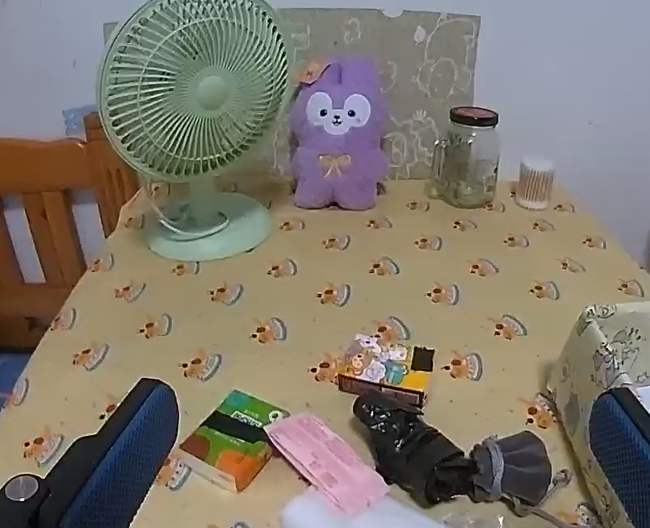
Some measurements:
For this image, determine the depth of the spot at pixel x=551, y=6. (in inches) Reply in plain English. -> The range from the camera to the spot at pixel x=551, y=6 is 26 in.
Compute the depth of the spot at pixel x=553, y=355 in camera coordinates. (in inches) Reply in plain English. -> The range from the camera to the spot at pixel x=553, y=355 is 17 in.
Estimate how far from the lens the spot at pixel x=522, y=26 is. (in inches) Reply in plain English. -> The photo places the spot at pixel x=522, y=26 at a depth of 27 in.
